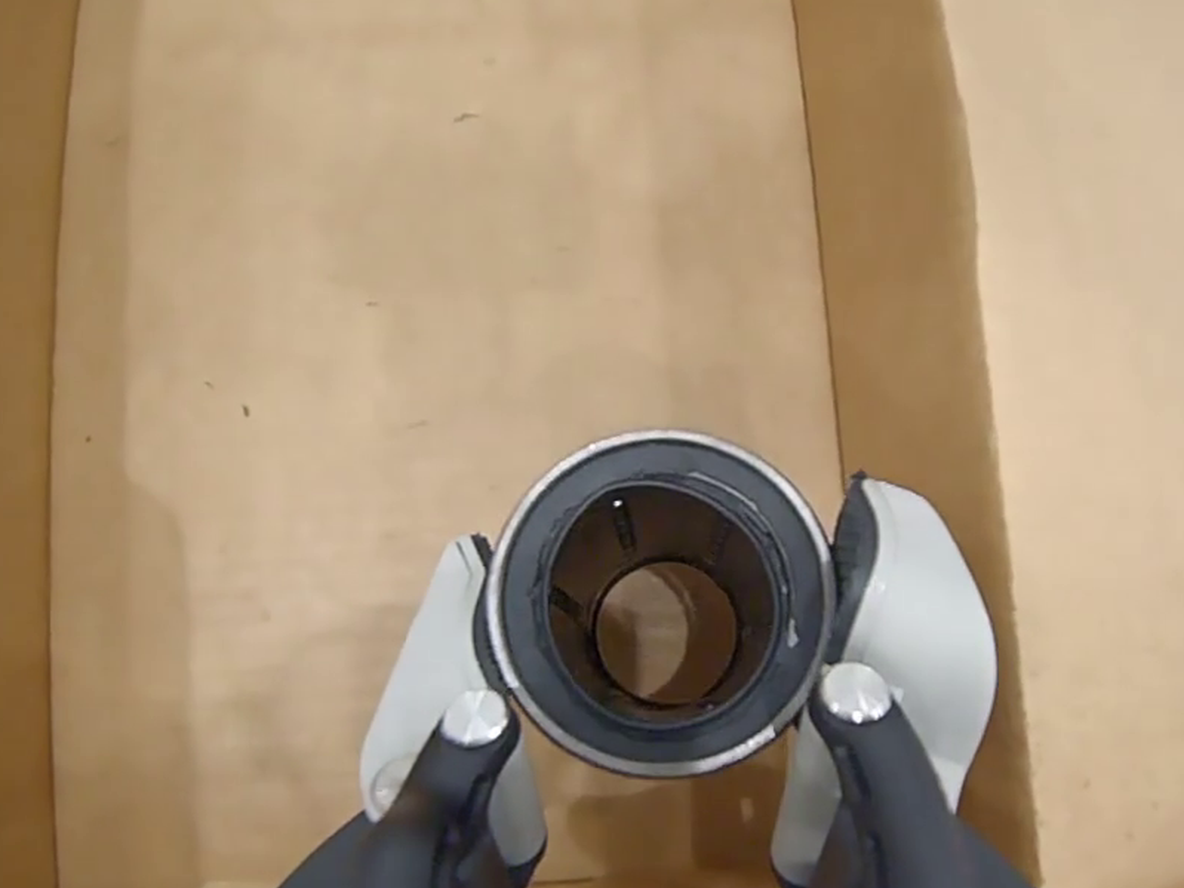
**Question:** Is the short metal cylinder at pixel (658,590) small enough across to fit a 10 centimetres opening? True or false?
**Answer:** True

